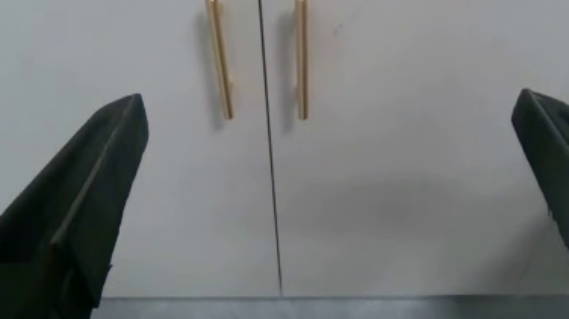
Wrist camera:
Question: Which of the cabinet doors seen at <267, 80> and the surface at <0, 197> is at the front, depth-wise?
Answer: The cabinet doors seen at <267, 80>

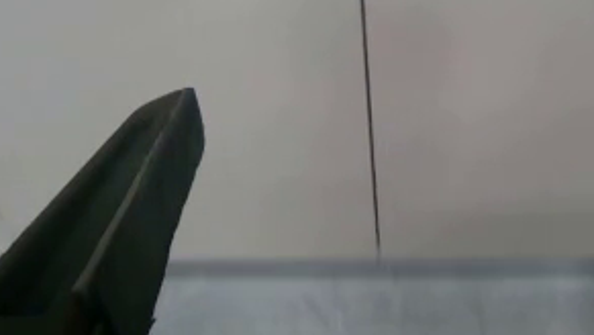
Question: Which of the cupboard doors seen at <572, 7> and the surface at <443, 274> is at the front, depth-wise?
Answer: The cupboard doors seen at <572, 7>

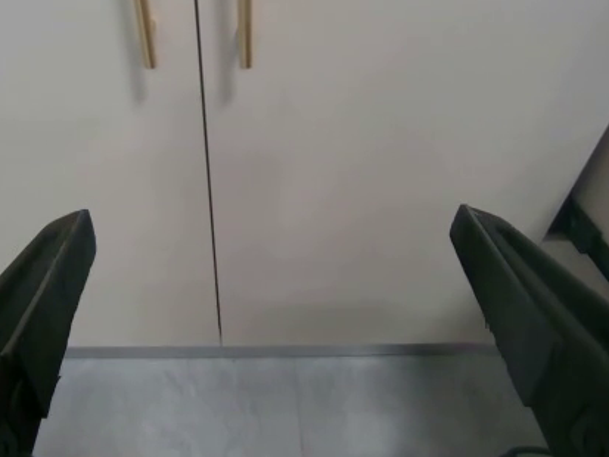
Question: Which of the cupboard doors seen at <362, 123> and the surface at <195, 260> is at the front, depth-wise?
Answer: The cupboard doors seen at <362, 123>

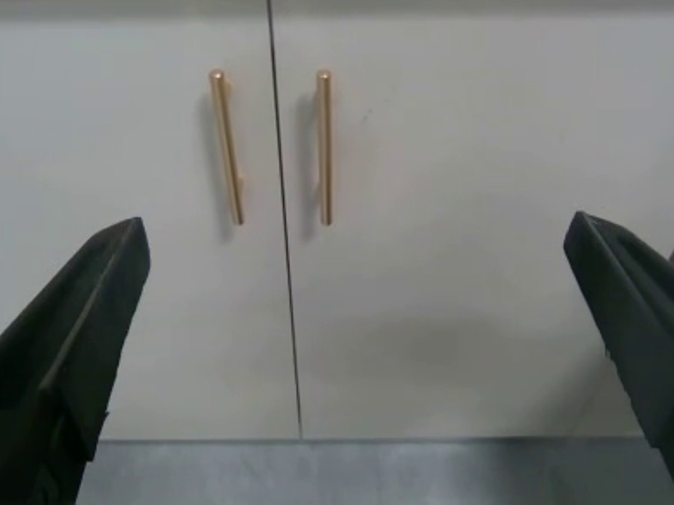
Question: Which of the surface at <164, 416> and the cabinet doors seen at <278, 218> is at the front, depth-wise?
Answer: The cabinet doors seen at <278, 218>

